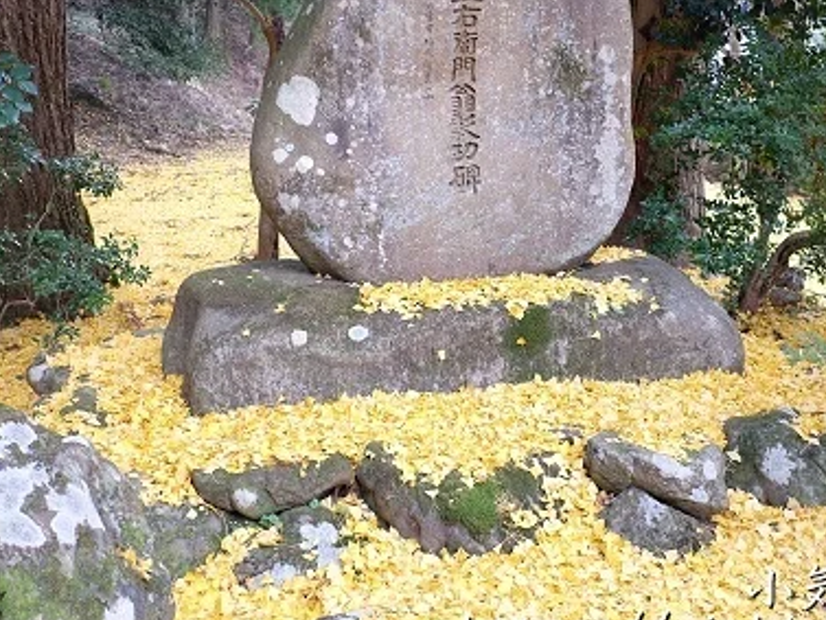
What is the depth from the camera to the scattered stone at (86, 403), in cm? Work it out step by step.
Edge pixels: (60, 412), (105, 412)
Physical size parallel to the image plane ~ 21.2 cm
Size in the image = 105 - 60 = 45 px
Focal length ~ 950 px
Depth = focal length * physical size / size in the image = 950 * 21.2 / 45 = 447.6 cm
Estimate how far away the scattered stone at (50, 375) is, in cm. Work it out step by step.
Edge pixels: (28, 367), (65, 385)
Physical size parallel to the image plane ~ 21.8 cm
Size in the image = sqrt((65 - 28)**2 + (385 - 367)**2) = 41 px
Depth = focal length * physical size / size in the image = 950 * 21.8 / 41 = 505.1 cm
